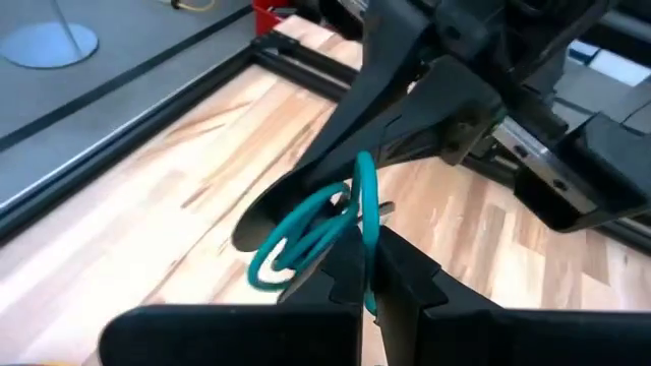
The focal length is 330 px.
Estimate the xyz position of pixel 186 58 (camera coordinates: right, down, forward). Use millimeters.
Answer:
(-784, -706, 1806)

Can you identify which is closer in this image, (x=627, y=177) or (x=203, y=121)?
(x=627, y=177)

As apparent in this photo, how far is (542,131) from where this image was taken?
13.5 cm

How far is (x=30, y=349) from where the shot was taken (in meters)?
0.26

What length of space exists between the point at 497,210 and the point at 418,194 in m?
0.11

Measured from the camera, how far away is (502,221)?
0.42 metres

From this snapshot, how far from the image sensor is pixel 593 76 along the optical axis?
2340 mm

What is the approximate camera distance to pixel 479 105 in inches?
4.90

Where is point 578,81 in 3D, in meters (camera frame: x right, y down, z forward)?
(1.743, -0.729, 2.272)

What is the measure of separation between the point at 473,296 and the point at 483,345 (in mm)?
25

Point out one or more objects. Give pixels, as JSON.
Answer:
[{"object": "teal cord", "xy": [367, 198]}]

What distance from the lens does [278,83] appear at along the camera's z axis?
514mm

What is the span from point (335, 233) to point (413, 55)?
0.08 m

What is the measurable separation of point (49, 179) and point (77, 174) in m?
0.03

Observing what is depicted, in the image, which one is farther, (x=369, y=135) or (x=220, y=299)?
(x=220, y=299)

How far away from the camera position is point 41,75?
155.6cm

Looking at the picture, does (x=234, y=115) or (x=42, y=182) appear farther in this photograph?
(x=234, y=115)

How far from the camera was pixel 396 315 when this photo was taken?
72 millimetres
